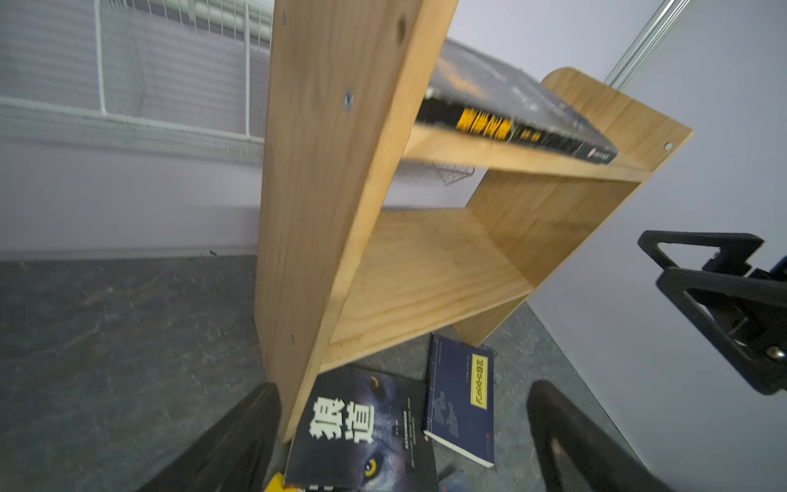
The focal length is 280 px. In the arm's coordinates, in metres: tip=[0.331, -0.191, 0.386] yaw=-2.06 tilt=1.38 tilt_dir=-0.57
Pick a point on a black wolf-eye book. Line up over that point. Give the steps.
Black wolf-eye book: at (362, 446)
Where the gripper would land: below the image
Offset right in the image: about 0.085 m
Offset up in the image: about 0.096 m
Image right, in the arm's axes = (cos(yaw), sin(yaw)) = (cos(-2.06), sin(-2.06)) = (-0.470, -0.883)
Image up, in the arm's axes = (-sin(yaw), cos(yaw)) = (0.883, -0.470)
Move = offset right * image right + offset up * image up = 0.085 * (-0.470, -0.883) + 0.096 * (0.883, -0.470) = (0.045, -0.120) m
New position = tip + move = (0.331, -0.191) + (0.045, -0.120) = (0.376, -0.311) m
Distance to move = sqrt(0.045^2 + (-0.120)^2) = 0.128 m
Lined up to begin with (within 0.02 m)? 0.128 >= 0.02, so no
